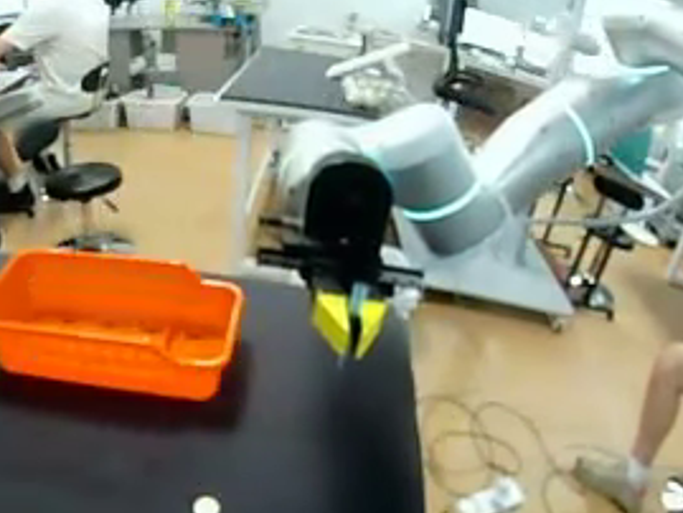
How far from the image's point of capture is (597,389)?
6.729 feet

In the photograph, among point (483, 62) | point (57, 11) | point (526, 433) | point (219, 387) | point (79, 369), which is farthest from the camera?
point (483, 62)

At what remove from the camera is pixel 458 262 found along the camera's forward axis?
2429 mm

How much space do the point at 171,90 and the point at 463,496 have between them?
3358 mm

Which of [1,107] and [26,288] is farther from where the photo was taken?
[1,107]

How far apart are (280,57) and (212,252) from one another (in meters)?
1.055

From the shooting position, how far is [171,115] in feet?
11.741

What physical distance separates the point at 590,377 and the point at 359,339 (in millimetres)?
2077

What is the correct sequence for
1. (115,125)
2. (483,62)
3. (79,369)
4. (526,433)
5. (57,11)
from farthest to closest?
1. (483,62)
2. (115,125)
3. (57,11)
4. (526,433)
5. (79,369)

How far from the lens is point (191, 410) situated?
1.803ft

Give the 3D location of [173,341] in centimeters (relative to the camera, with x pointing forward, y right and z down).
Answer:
(63.7, -20.6, 10.4)

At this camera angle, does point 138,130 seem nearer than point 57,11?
No

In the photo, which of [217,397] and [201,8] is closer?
[217,397]

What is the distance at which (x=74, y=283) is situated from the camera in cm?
62.2

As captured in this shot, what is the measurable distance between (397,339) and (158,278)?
327 mm

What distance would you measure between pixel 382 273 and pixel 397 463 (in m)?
0.230

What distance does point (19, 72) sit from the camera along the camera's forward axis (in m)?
2.087

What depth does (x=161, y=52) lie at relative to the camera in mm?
3780

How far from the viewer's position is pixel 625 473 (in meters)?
1.506

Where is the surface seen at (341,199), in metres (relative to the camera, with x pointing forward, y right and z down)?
(0.431, 0.001, -0.045)

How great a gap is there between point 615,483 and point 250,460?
1516mm

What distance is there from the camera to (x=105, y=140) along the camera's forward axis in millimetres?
3375

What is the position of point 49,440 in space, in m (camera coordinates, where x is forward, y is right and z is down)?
(0.469, -0.295, 0.183)
